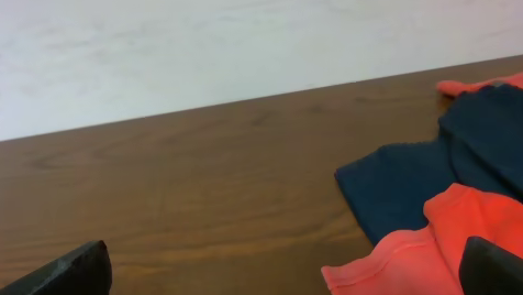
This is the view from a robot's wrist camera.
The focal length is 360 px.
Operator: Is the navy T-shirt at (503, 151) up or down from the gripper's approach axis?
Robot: For pointing at the navy T-shirt at (503, 151), the required vertical shift in gripper coordinates is down.
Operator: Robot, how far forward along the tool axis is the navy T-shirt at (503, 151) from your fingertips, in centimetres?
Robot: Ignoring sideways offset, the navy T-shirt at (503, 151) is ahead of the fingertips along the gripper's pointing direction by 22.4 centimetres.
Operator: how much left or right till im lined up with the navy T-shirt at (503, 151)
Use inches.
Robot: The arm's lateral step to align the jaws with the navy T-shirt at (503, 151) is 8.0 inches to the right.
